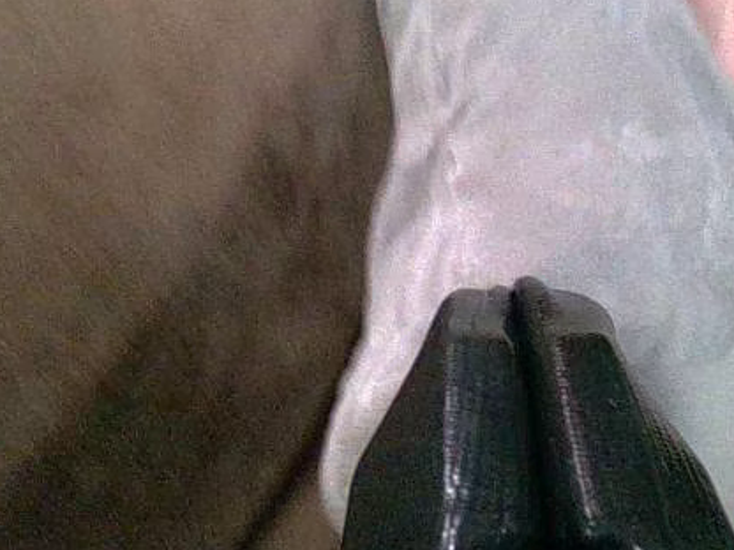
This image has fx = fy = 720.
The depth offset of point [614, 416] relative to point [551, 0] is -0.149 meters.
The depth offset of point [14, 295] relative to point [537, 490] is 0.135 meters.
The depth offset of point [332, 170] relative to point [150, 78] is 0.062 meters.
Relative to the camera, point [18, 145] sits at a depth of 0.202 meters.
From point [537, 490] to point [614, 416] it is 0.010 meters.
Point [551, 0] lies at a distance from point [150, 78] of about 0.124 meters.
